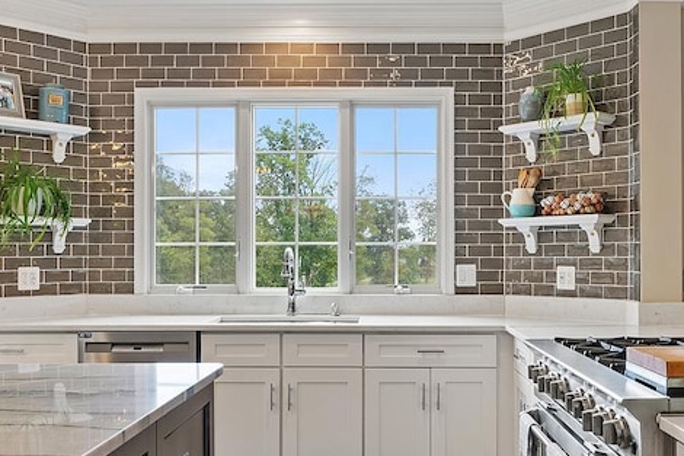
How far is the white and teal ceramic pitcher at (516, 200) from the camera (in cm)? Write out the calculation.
Endpoints: (503, 202), (535, 202)
True size: about 17.4 cm
Size in pixels = 535 - 503 = 32 px
Focal length: about 750 px
Distance from the camera = focal length * true size / size in pixels = 750 * 17.4 / 32 = 407.8 cm
